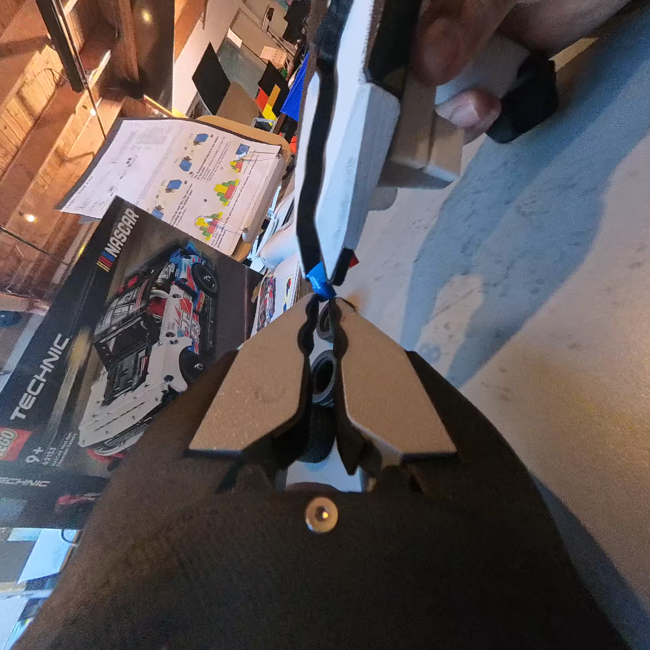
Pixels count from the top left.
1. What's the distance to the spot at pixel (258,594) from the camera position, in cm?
Depth: 4.1 cm.
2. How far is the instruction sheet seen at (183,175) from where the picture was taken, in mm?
Around 581 mm.
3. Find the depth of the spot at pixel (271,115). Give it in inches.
I'd say 81.7 in.
